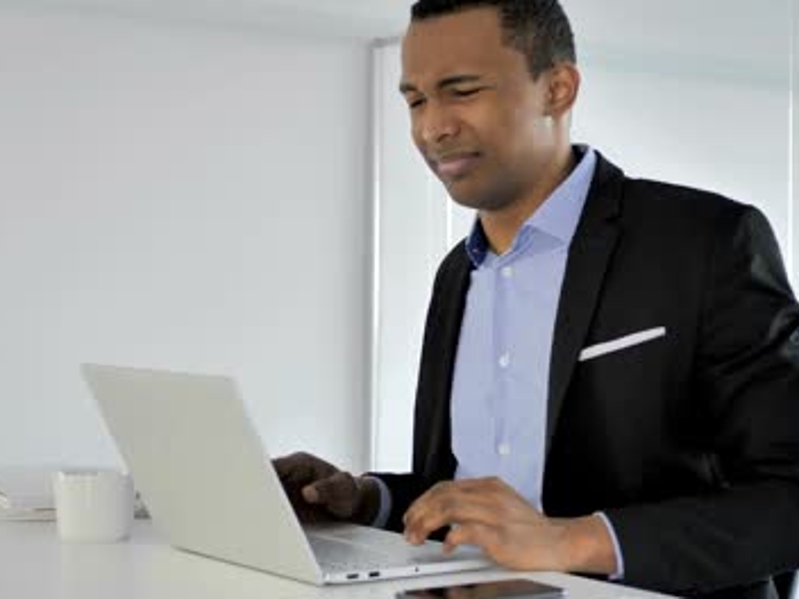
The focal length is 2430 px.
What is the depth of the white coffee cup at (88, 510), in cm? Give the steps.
Edge pixels: (54, 505), (134, 505)
Actual span ≈ 8.9 cm
Apparent span = 134 − 54 = 80 px
Depth = focal length × actual span / apparent span = 2430 × 8.9 / 80 = 270.3 cm
